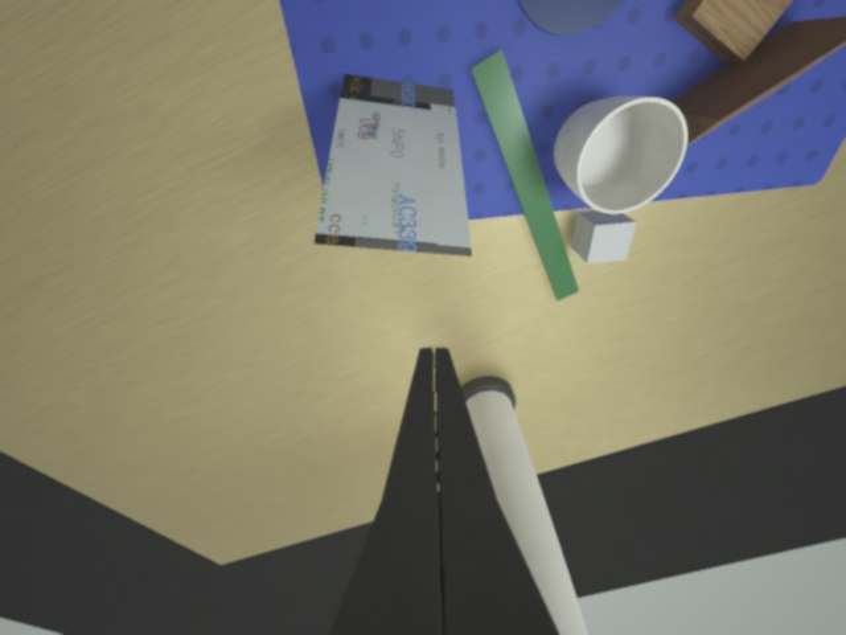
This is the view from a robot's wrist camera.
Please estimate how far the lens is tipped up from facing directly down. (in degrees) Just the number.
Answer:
35
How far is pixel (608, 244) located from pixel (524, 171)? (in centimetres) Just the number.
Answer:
11.5
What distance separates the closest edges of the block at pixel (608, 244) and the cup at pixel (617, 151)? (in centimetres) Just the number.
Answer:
2.4
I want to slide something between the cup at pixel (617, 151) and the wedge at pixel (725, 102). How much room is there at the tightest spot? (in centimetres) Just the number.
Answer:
2.1
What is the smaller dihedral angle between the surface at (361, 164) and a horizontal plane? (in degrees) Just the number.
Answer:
66
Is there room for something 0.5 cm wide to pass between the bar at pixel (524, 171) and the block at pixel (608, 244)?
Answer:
yes
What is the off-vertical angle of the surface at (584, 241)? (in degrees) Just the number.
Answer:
1
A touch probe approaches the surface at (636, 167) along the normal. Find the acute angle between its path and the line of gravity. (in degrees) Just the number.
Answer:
83
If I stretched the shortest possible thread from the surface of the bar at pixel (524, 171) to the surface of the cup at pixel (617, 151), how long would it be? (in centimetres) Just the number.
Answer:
1.5
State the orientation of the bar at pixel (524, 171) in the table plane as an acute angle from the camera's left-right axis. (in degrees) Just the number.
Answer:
62
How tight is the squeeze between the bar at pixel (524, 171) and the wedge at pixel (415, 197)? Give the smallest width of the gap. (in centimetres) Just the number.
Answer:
1.9
